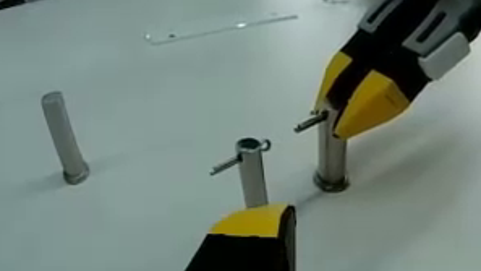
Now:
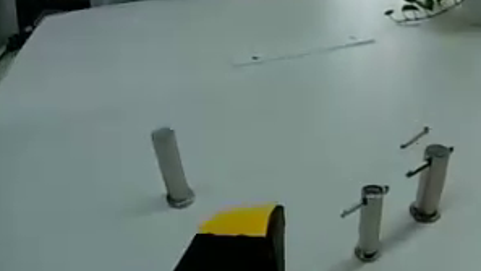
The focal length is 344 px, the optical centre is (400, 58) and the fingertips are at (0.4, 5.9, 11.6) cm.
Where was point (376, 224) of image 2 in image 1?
[261, 183]
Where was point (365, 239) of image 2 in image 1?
[251, 198]
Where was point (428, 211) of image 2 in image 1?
[333, 179]
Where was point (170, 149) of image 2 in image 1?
[62, 120]
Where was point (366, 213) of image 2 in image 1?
[245, 170]
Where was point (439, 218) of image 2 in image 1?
[349, 186]
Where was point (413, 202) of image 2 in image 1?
[317, 168]
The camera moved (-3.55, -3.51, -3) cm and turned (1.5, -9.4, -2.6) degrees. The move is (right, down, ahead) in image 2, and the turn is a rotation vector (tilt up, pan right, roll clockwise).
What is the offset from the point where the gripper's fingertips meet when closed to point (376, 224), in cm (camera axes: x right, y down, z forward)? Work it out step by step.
Match in image 1: (261, 183)
Lens distortion: too large to triangulate
Depth ~ 20.4 cm
Right of the camera ~ -1.6 cm
Down from the camera ~ 10.8 cm
From the fingertips = (right, down, depth) - fingertips = (-1.6, 10.8, 20.4) - (0.4, 5.9, 11.6) = (-2.0, 4.9, 8.8) cm
Would the fingertips close on that exact spot? no
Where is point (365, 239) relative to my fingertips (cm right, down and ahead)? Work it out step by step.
Match in image 1: (251, 198)
Lens distortion: too large to triangulate
Depth ~ 20.7 cm
Right of the camera ~ -2.4 cm
Down from the camera ~ 12.1 cm
From the fingertips = (right, down, depth) - fingertips = (-2.4, 12.1, 20.7) - (0.4, 5.9, 11.6) = (-2.8, 6.2, 9.1) cm
Would the fingertips close on that exact spot? no
